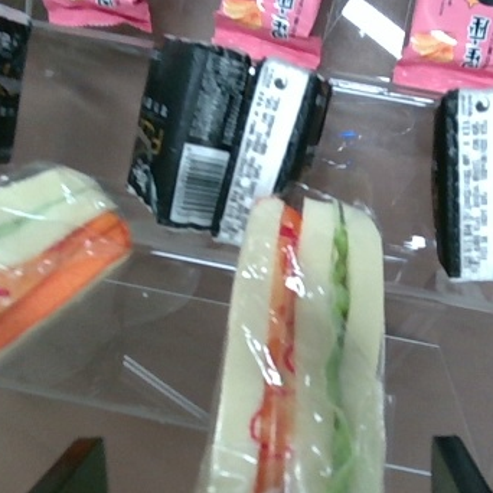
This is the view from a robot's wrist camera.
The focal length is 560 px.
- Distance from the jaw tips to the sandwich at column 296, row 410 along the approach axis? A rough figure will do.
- 1 cm
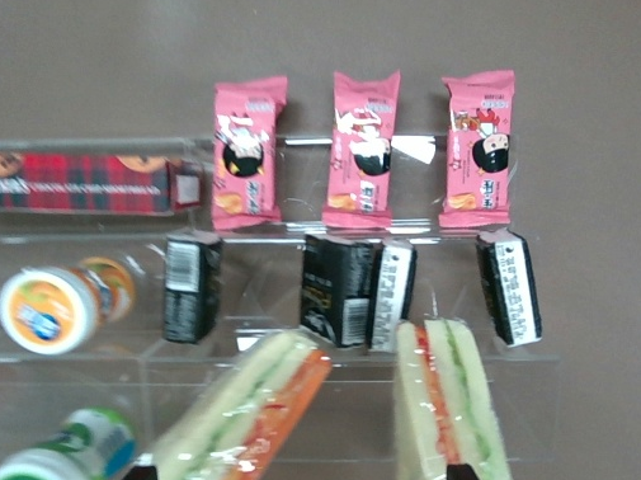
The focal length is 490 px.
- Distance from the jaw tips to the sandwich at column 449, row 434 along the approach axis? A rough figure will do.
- 12 cm
